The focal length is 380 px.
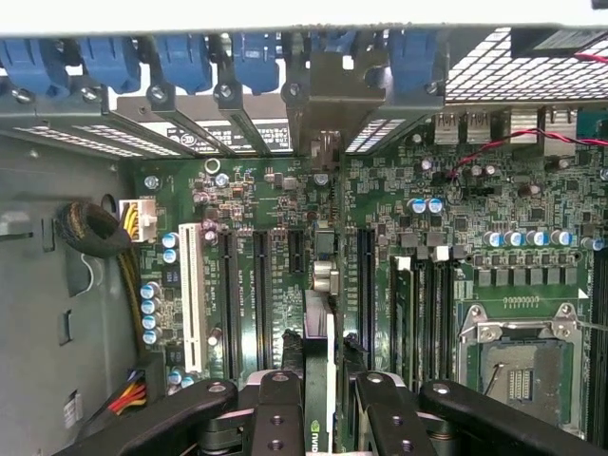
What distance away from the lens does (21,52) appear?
0.095m

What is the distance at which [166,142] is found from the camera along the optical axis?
170 millimetres

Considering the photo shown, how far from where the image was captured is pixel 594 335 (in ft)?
0.741

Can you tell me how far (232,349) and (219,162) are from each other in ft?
0.366

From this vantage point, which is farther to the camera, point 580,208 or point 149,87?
point 580,208

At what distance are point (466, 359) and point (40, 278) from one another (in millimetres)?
229

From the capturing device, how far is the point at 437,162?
0.718 ft

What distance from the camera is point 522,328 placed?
0.716 ft

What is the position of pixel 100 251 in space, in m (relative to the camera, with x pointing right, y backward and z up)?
(-0.090, -0.165, -0.008)

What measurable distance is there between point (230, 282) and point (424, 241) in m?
0.118

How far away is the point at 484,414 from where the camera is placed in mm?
87

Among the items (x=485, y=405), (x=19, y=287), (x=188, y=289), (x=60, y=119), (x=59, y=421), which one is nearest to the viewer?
(x=485, y=405)

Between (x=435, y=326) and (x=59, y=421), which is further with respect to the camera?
(x=435, y=326)

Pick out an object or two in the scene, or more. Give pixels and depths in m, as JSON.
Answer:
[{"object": "green motherboard", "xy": [285, 204], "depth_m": 0.221}, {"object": "gpu", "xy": [324, 380], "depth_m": 0.128}]

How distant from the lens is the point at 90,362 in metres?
0.185

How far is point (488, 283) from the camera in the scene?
21.8 centimetres

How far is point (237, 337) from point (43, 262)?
0.112m

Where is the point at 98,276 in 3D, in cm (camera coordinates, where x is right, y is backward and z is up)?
(-10.0, -18.2, -2.2)
